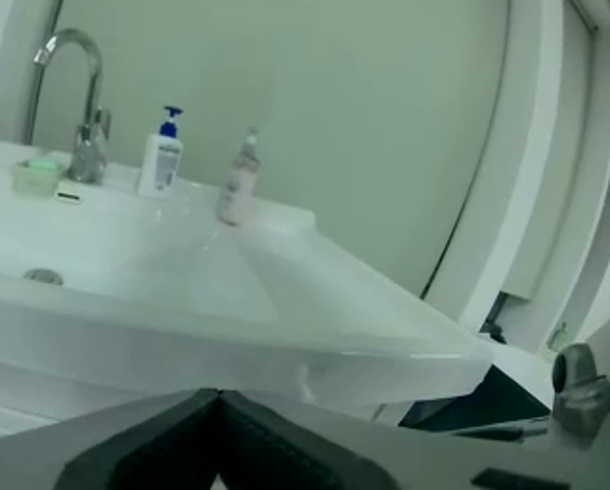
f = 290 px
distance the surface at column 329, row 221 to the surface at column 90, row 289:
73 cm.
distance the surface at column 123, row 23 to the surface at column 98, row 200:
50 cm.
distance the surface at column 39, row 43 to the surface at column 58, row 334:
80 cm.
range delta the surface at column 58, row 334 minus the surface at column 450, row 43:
-82 cm.
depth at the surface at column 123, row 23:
51 cm.
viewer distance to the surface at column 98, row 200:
39 cm.
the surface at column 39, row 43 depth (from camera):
41 cm.
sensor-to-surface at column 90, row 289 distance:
34 cm.
